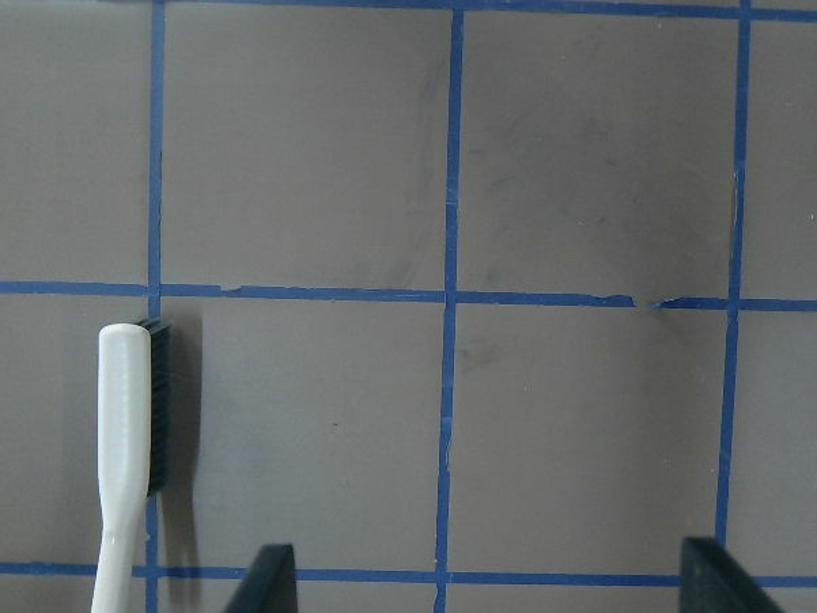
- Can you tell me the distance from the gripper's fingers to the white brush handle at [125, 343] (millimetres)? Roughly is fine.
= 394
